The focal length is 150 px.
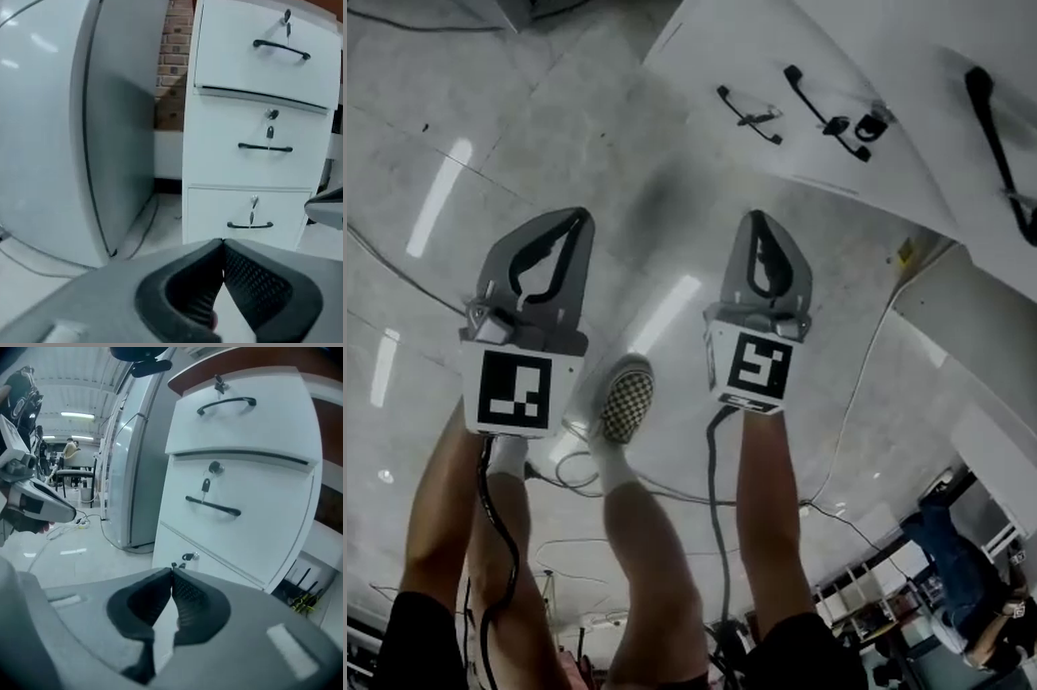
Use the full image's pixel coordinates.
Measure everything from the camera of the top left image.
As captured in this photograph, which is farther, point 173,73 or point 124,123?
point 173,73

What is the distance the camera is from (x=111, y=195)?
44.1cm

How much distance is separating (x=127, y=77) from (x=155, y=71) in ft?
1.004

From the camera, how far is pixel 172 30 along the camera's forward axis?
2.172 ft

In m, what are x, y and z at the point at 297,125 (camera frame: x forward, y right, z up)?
(0.227, 0.242, 0.094)

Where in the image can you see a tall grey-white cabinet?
(48, 109)

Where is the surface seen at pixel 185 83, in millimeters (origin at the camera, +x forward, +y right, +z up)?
(736, 53, 454)

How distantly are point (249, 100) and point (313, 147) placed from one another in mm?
179

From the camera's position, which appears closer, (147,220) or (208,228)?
(208,228)

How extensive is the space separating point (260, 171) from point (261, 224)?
145 millimetres

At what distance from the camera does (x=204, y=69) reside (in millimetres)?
226

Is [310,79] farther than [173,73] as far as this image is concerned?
No

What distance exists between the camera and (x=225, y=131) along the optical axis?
0.269 metres

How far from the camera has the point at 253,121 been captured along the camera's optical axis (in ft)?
0.818

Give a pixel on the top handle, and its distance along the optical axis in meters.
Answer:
[277, 45], 0.169 meters

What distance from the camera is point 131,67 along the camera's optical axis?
0.460m

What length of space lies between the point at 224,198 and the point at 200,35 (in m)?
0.323

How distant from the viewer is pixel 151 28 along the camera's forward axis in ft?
1.685

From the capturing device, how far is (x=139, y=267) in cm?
7.7
